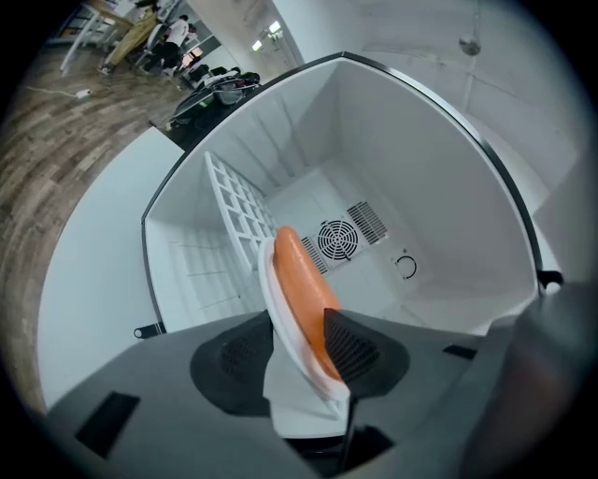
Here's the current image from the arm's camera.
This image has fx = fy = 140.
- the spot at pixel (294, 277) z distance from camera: 0.13 metres
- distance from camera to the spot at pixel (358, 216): 0.27 metres
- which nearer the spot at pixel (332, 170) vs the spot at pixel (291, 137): the spot at pixel (291, 137)
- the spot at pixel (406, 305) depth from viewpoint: 0.21 metres
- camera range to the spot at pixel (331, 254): 0.28 metres
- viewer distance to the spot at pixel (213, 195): 0.23 metres
